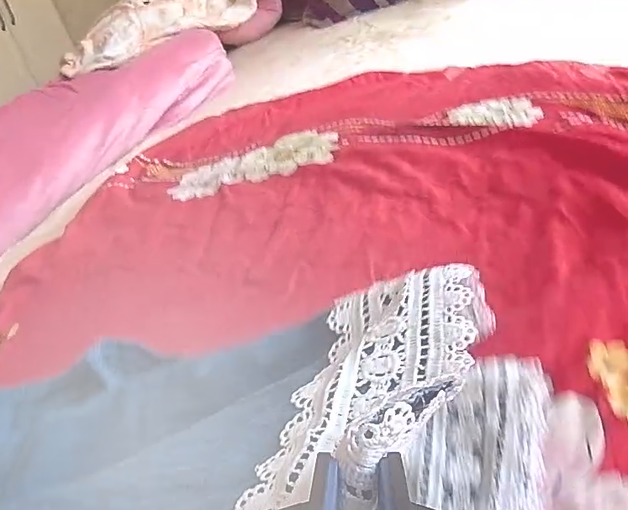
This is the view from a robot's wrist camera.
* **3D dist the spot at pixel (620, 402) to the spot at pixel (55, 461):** 30.7 centimeters
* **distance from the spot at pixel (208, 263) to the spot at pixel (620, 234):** 31.4 centimeters
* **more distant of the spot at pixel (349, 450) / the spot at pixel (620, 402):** The spot at pixel (620, 402)
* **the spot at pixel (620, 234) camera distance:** 28.3 centimeters
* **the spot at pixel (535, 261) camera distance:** 30.3 centimeters
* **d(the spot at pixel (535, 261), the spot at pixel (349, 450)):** 23.2 centimeters
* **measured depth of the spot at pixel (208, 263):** 42.9 centimeters
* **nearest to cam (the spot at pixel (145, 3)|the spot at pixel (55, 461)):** The spot at pixel (55, 461)
